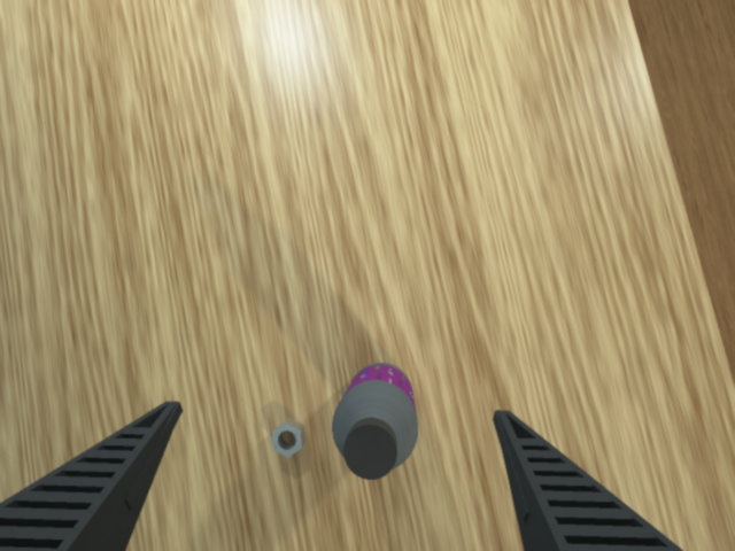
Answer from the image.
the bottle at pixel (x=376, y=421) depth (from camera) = 219 millimetres.
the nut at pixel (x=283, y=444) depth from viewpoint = 342 millimetres.
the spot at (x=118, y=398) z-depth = 365 millimetres.
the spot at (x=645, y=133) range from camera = 343 millimetres.
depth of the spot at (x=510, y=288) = 343 millimetres.
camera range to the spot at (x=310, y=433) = 348 millimetres.
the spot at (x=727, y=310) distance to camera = 1122 millimetres.
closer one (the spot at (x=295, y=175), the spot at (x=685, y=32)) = The spot at (x=295, y=175).
